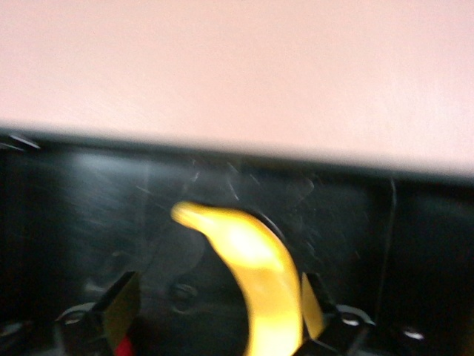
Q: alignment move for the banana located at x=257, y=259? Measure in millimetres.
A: 22 mm right, 9 mm up
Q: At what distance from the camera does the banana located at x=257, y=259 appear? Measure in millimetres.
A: Approximately 187 mm
